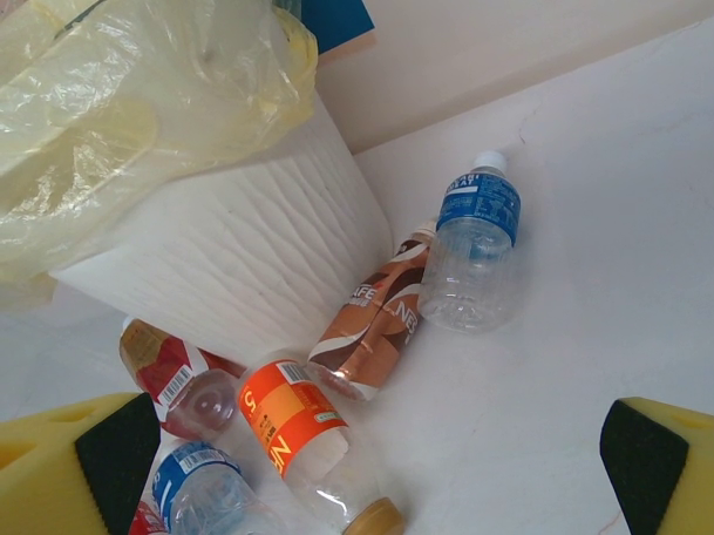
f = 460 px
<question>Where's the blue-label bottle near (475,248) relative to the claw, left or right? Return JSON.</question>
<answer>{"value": "right"}</answer>
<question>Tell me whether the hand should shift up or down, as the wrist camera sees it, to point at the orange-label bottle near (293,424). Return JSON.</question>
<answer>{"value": "down"}</answer>
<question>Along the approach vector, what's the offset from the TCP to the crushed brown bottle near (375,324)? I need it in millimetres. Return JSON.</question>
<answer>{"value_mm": 215}</answer>
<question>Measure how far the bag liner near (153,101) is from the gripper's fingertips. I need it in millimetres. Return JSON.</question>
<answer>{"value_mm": 189}</answer>
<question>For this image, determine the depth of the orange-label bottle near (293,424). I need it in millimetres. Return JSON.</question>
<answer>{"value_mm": 321}</answer>
